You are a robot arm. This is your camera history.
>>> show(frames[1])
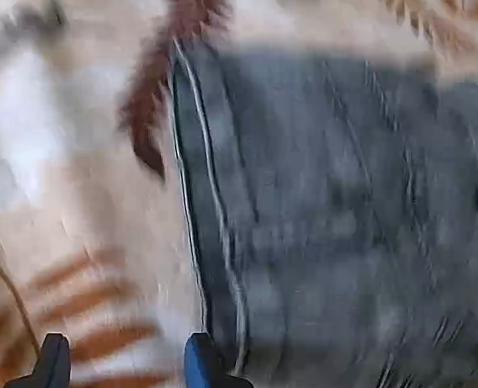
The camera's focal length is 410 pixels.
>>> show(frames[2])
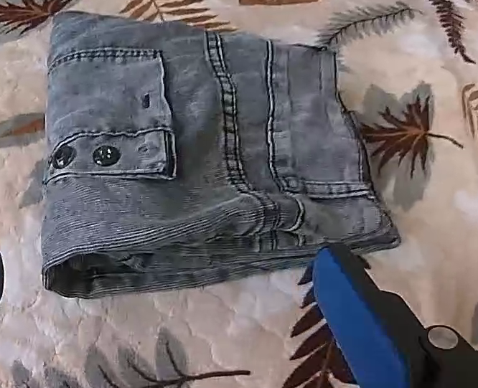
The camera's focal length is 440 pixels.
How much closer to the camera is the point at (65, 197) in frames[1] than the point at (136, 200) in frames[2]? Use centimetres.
5.0
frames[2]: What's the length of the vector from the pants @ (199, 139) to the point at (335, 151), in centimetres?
10.0
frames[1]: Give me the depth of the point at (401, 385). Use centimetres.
16.1
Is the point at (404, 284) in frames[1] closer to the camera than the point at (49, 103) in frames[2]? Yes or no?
yes
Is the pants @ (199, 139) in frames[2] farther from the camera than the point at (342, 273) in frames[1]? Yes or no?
yes
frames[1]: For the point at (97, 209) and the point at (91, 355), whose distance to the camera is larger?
point at (97, 209)
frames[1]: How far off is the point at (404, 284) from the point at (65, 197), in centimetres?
16.1
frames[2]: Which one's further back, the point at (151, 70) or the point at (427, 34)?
point at (427, 34)
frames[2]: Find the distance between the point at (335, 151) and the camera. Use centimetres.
30.3
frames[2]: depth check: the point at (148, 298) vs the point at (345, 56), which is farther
point at (345, 56)
